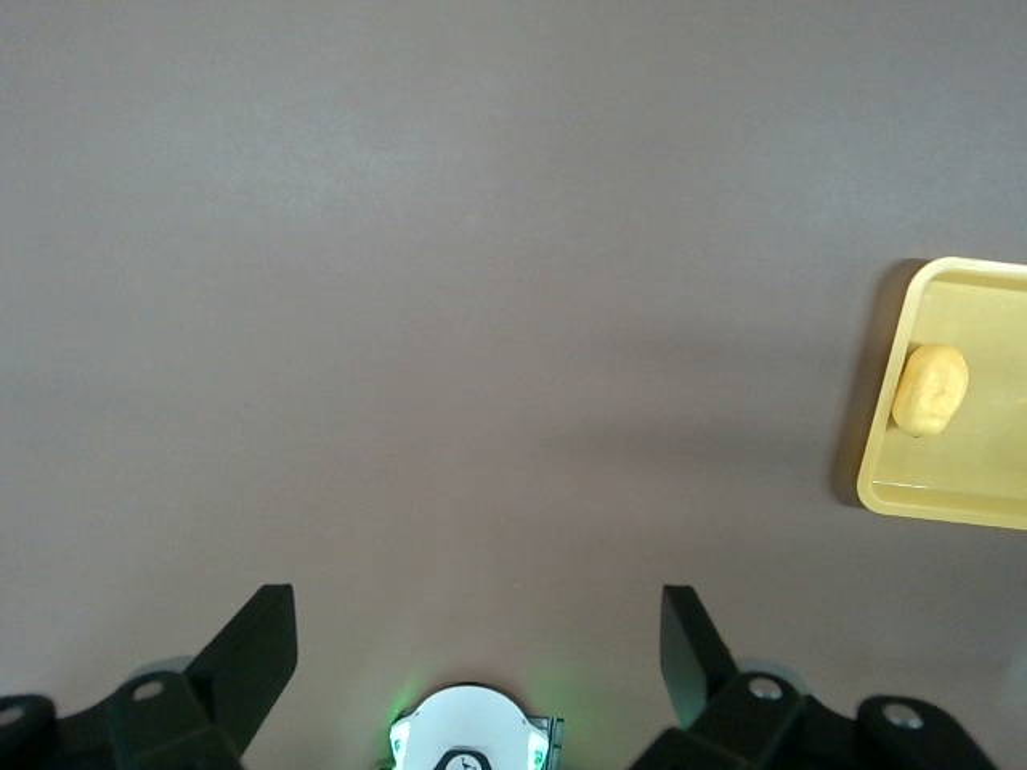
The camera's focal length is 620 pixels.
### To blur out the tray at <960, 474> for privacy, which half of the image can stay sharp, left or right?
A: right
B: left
B

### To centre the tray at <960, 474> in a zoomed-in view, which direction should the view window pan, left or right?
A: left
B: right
B

